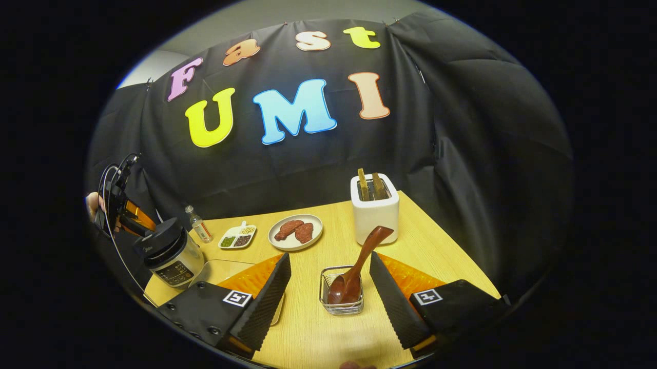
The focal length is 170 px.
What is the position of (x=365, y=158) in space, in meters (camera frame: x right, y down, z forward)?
(0.175, -0.165, 0.784)

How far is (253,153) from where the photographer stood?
682 millimetres

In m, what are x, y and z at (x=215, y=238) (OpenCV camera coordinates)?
(-0.511, 0.258, 0.566)

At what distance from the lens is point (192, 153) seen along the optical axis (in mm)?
611

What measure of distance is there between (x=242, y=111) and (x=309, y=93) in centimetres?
32.4

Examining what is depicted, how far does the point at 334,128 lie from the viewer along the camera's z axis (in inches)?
27.92

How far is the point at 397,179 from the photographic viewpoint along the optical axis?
85.5 centimetres

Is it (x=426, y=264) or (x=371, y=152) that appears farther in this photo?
(x=371, y=152)

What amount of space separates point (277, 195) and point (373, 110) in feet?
2.200

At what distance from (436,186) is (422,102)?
1.777ft

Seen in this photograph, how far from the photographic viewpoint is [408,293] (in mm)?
70

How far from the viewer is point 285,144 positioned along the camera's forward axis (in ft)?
2.274

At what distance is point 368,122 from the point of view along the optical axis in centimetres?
72.9

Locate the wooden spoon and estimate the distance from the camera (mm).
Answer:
(359, 266), 231 mm

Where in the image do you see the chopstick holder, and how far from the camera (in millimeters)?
(342, 308), 209 millimeters

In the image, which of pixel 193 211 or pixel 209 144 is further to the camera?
pixel 209 144

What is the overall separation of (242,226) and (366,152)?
694mm

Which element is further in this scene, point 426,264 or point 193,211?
point 193,211

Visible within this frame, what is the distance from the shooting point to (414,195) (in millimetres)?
840
